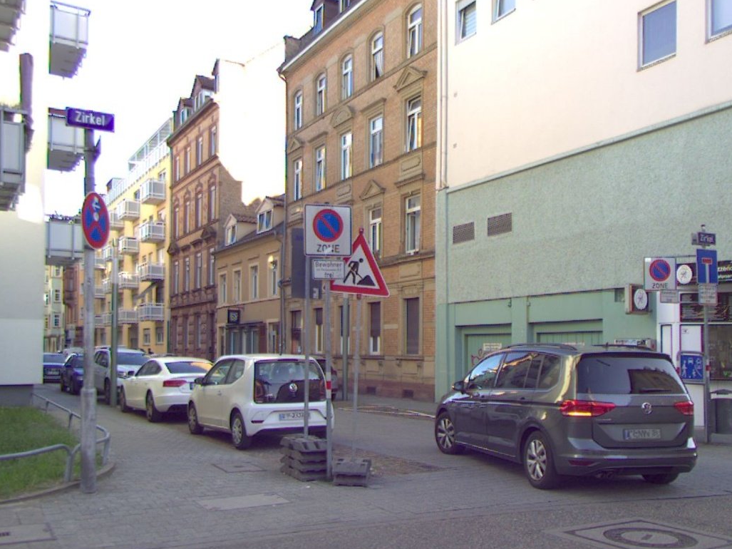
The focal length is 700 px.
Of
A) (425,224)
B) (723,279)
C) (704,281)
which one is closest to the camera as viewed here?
(704,281)

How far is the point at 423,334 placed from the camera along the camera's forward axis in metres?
22.9

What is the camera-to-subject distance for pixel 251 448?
1065cm

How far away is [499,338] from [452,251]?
3.12m

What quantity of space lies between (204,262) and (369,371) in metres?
19.8

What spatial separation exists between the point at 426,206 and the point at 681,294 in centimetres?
960

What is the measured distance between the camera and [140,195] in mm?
51609

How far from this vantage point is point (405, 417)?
622 inches

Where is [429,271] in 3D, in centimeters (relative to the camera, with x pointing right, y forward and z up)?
(202, 2256, 8)

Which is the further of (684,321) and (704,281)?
(684,321)

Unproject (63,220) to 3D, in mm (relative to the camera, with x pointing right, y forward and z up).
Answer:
(-8066, 18722, 1359)

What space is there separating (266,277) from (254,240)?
7.41ft

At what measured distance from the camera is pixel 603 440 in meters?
7.27

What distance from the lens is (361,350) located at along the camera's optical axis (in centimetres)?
2591

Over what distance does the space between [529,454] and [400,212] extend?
666 inches

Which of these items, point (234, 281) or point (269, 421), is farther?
point (234, 281)

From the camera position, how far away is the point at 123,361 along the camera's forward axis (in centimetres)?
2062

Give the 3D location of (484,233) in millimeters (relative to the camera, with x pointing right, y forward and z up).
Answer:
(3389, 20407, 1117)

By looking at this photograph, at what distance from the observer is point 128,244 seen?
5646 cm

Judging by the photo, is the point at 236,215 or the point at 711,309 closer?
the point at 711,309

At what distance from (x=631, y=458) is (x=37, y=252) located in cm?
1516

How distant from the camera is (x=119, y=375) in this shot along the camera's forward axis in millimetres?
19890

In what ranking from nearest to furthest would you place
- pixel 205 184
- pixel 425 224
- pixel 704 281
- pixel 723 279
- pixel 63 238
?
pixel 704 281 < pixel 723 279 < pixel 63 238 < pixel 425 224 < pixel 205 184
